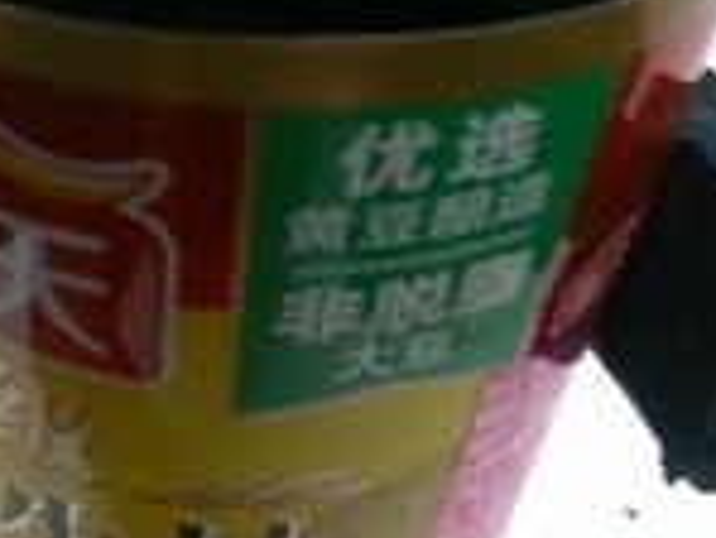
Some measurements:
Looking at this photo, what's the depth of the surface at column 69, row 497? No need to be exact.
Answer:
3 inches or so.
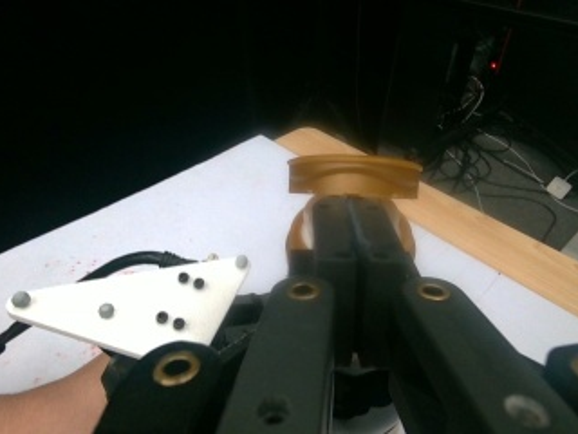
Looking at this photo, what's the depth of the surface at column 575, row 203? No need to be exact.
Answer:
59 inches or so.
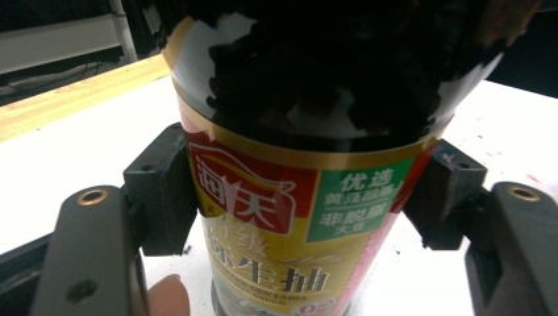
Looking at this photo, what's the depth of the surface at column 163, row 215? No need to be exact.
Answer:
3 inches or so.
